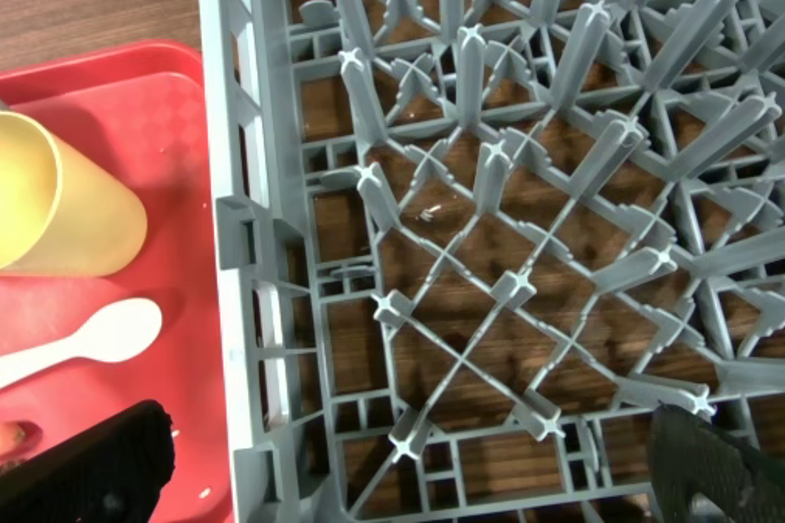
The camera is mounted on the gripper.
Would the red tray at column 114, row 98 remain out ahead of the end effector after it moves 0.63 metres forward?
No.
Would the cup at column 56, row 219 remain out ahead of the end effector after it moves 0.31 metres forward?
No.
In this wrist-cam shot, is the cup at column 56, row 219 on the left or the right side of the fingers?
Looks like left.
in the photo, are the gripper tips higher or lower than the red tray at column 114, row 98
The gripper tips are lower in the photo.
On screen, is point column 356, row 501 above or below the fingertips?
In the picture, point column 356, row 501 is below the fingertips.
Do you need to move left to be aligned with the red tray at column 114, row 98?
Yes.
